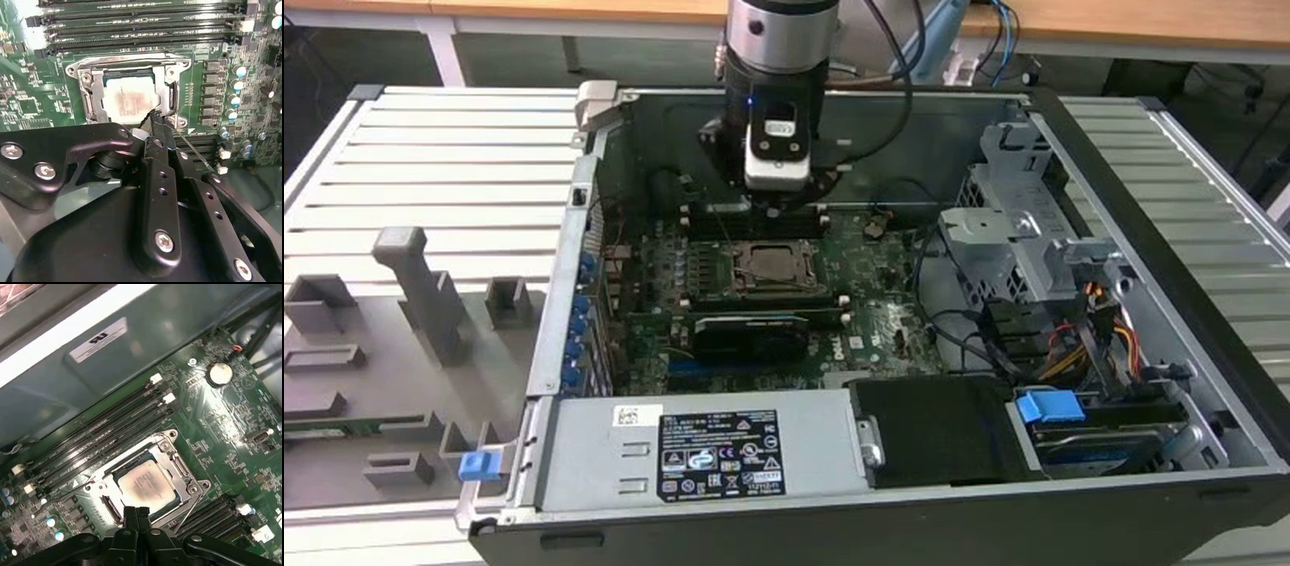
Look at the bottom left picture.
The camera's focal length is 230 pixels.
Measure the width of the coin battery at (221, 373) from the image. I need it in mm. 24 millimetres
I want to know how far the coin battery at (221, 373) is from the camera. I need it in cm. 21.0 centimetres
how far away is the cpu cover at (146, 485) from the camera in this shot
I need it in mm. 209 millimetres
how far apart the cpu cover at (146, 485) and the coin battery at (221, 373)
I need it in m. 0.122 metres
